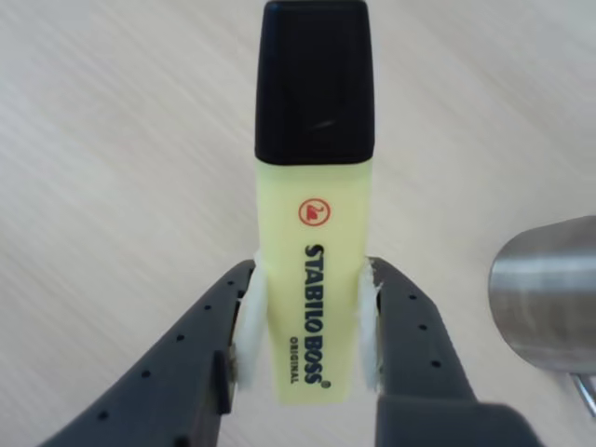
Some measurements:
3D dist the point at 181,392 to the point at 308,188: 6 centimetres
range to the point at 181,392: 7 centimetres
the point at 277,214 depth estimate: 10 centimetres
